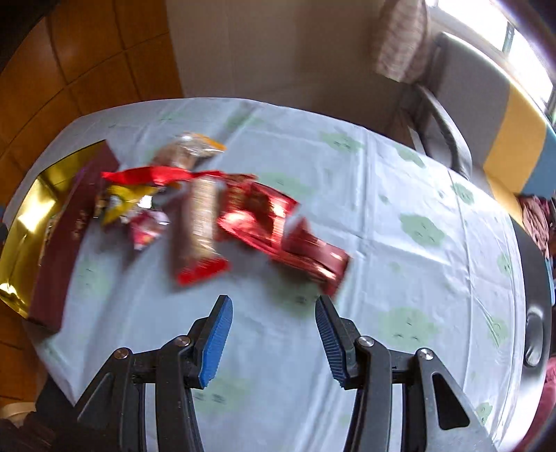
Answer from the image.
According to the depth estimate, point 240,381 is 140 millimeters from the camera.
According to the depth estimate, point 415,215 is 220 millimeters from the camera.
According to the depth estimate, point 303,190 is 228 millimeters from the camera.
